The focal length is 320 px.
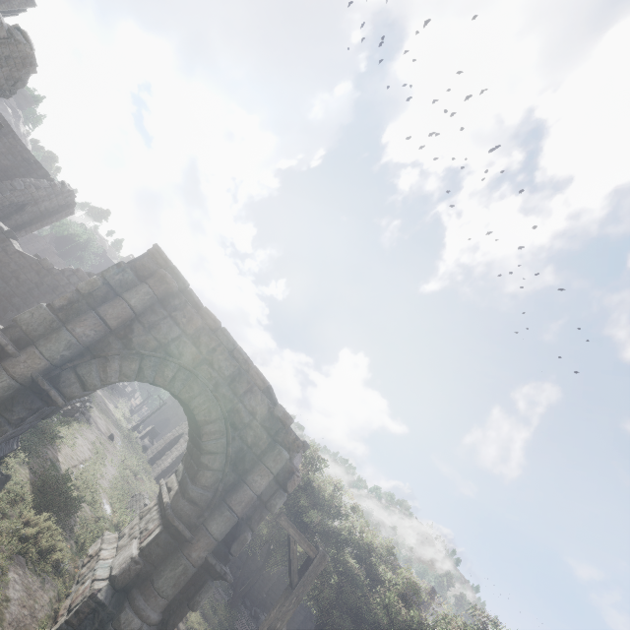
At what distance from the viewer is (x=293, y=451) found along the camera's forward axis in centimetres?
917

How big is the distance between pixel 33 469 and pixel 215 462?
5911 mm

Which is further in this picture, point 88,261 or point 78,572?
point 88,261

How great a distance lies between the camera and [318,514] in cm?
1652

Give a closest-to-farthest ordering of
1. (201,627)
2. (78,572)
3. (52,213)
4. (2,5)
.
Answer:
(78,572), (201,627), (52,213), (2,5)

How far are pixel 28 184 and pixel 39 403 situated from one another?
19821 mm

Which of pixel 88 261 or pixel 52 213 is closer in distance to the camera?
pixel 52 213

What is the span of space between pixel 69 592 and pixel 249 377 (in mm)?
6052

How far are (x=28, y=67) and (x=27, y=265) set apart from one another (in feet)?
27.5

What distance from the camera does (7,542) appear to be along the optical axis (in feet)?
21.6

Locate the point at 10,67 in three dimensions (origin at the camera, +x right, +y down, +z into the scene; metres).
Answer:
(-12.10, -9.83, 12.51)

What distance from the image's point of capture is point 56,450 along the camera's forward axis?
11.6m

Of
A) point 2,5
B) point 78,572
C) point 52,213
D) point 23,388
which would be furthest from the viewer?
point 2,5

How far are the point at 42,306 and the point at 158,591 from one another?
22.1 ft

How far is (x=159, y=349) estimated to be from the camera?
8.00 metres

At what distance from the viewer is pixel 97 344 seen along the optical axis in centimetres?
740

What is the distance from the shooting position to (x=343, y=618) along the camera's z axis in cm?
1540

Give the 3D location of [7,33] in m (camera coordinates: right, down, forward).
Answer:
(-11.30, -10.32, 11.57)

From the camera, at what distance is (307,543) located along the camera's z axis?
6941 millimetres

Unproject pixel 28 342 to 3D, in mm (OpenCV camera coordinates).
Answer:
(-6202, 585, 6809)

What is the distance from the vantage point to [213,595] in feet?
54.0

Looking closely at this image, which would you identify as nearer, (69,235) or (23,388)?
(23,388)

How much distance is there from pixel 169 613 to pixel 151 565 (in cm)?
117
